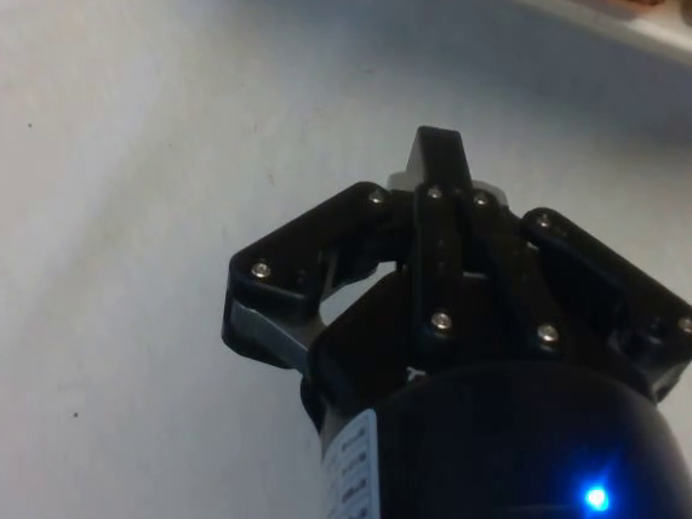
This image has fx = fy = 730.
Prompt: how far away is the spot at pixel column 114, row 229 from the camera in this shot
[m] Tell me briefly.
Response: It's roughly 0.399 meters from the lens.

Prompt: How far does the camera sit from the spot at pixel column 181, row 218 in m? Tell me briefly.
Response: About 0.394 meters from the camera.

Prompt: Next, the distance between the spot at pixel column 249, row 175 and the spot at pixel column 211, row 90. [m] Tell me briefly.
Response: I get 0.047 meters.

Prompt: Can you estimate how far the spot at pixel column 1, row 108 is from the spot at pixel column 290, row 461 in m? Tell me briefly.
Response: The distance is about 0.246 meters.

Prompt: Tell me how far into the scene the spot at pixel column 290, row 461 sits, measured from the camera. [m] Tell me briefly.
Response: Maybe 0.413 meters.

